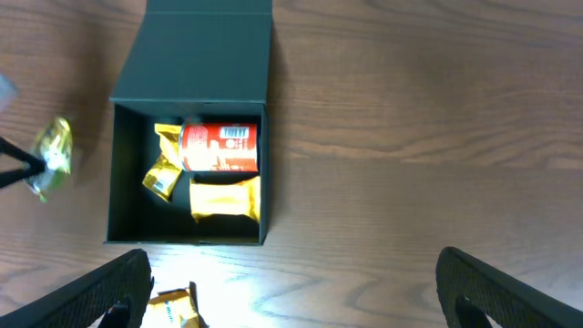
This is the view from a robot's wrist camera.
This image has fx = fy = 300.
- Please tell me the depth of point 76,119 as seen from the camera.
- 45.4 centimetres.
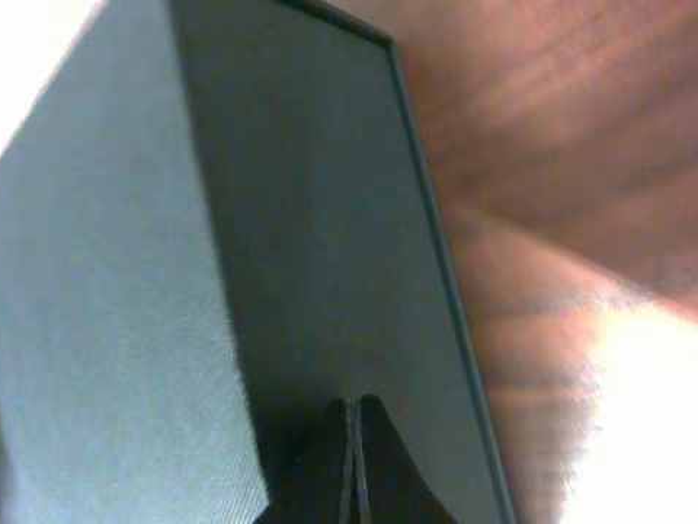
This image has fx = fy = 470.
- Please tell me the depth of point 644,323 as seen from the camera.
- 11.5 centimetres.
